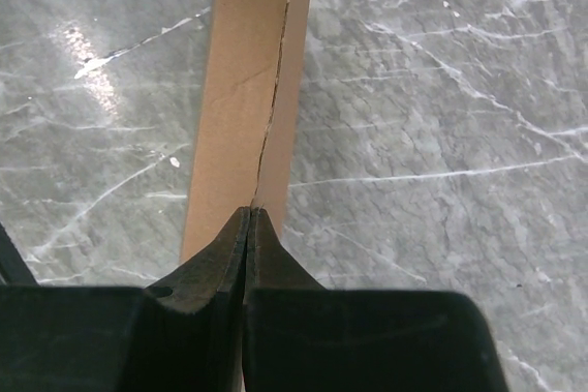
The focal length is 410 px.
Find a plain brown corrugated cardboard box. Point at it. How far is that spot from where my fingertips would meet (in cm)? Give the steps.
Where the fingertips would meet: pixel (250, 217), depth ≈ 14.9 cm
Plain brown corrugated cardboard box: pixel (244, 144), depth ≈ 15.9 cm
Ahead = object depth − fingertip depth = 15.9 − 14.9 = 1.0 cm
Right of the fingertips ≈ -0.3 cm
Down from the fingertips ≈ -2.7 cm
Distance = √(ahead² + right² + down²) = √(1.0² + (-0.3)² + (-2.7)²) = 2.9 cm
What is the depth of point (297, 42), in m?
0.164
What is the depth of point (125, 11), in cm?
28.0
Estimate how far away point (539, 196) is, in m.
0.317
